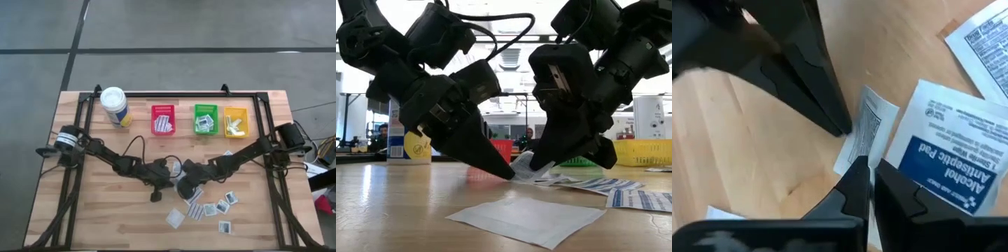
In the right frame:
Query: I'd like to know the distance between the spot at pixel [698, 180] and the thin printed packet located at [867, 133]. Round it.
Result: 0.17 m
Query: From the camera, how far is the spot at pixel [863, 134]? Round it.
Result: 0.13 m
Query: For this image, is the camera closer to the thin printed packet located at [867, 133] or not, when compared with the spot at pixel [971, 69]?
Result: no
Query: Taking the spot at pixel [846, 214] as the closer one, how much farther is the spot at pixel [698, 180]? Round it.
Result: 0.15 m
